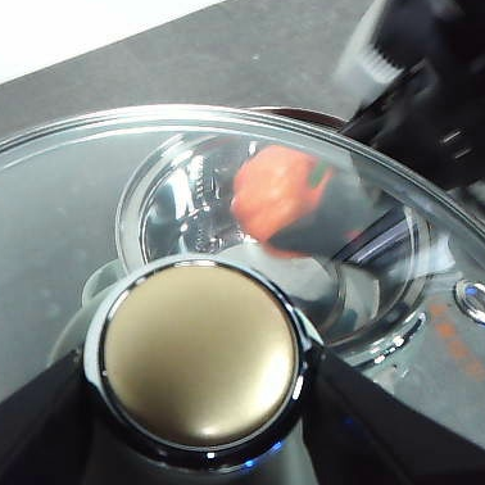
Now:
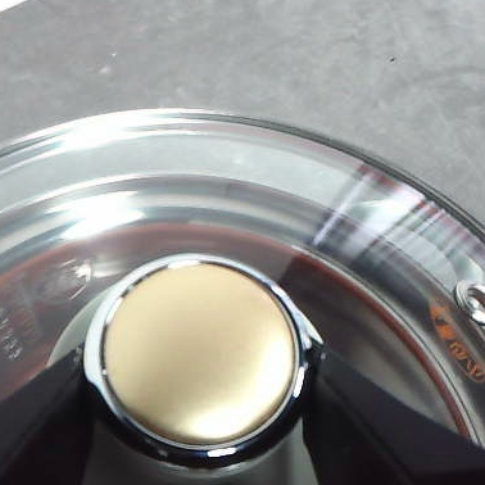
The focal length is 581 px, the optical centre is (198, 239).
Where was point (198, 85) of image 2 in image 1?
[316, 72]
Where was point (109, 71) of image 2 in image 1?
[259, 58]
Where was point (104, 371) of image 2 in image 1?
moved
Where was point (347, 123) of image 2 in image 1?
hidden
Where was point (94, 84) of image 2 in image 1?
[248, 65]
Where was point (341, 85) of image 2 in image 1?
hidden
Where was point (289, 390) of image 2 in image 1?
moved
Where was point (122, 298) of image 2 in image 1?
moved
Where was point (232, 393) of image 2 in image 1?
moved
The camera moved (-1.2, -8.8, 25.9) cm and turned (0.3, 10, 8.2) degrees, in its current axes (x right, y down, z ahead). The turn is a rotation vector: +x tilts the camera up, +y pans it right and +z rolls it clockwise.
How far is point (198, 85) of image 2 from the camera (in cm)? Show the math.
Same point in image 1: (316, 72)
Lens distortion: small
Without the rotation = (316, 72) rotated by (-0.3, -10, -8.2) degrees = (189, 70)
Disparity in y = 70 − 85 = -15 px
Pixels from centre = 70 − 239 = -169 px
Depth = (focal length × move down − pixels from centre × move ahead) / disparity = (581 × (-8.8) − (-169) × 25.9) / (-15) = (-5112.8 − (-4377.1)) / (-15) = -735.7 / (-15) = 49.0 cm
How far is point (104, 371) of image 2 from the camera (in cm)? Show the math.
Same point in image 1: it moved, so can't triangulate
Depth ≈ 10.5 cm
